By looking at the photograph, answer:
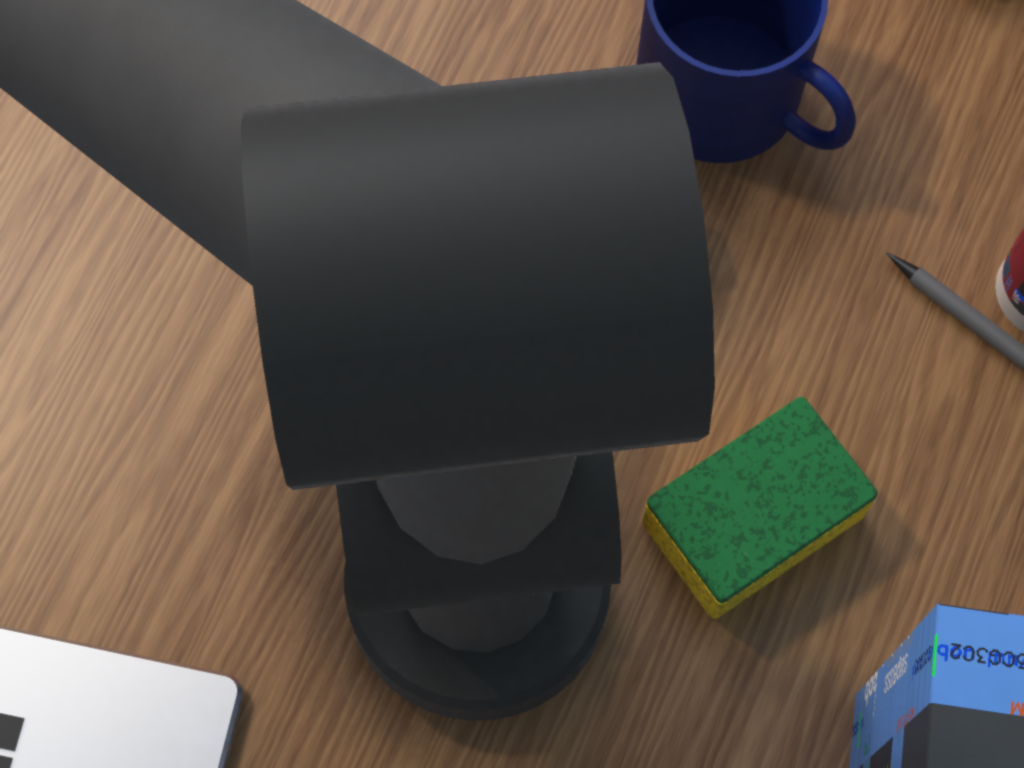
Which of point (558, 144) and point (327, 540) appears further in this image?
point (327, 540)

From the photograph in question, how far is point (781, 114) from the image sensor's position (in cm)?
100.7

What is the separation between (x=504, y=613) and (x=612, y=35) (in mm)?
362

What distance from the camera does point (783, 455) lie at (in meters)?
0.942

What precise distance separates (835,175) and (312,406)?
62.9 cm

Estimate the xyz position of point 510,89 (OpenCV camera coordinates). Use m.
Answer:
(0.000, -0.072, 0.479)

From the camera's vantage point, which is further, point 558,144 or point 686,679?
point 686,679

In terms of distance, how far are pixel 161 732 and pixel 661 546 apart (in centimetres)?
25.4

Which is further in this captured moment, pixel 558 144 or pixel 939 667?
pixel 939 667

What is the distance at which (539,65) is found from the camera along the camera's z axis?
1.057m

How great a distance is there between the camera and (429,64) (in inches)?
41.62

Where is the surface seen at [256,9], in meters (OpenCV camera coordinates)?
(-0.071, -0.104, 0.546)

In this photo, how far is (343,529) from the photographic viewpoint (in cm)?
73.6

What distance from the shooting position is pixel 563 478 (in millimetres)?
654

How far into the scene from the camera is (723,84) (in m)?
0.958

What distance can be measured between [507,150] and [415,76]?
0.074m

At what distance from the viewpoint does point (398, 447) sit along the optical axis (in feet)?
1.545

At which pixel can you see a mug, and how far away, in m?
(748, 98), 0.971 m
